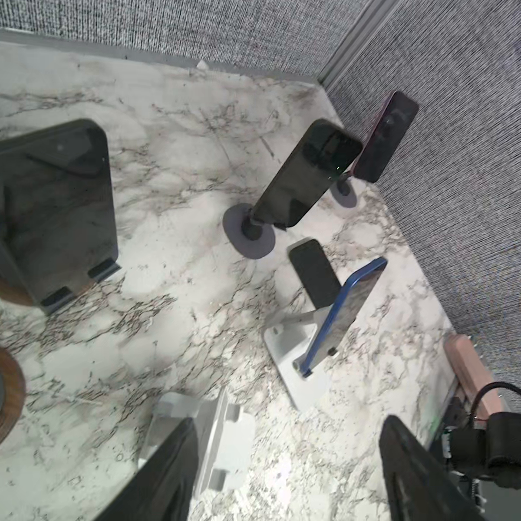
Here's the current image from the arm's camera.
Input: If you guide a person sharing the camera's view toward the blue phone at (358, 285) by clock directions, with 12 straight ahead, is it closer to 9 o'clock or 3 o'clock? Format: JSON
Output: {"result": "3 o'clock"}
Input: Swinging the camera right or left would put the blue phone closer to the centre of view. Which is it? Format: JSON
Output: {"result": "right"}
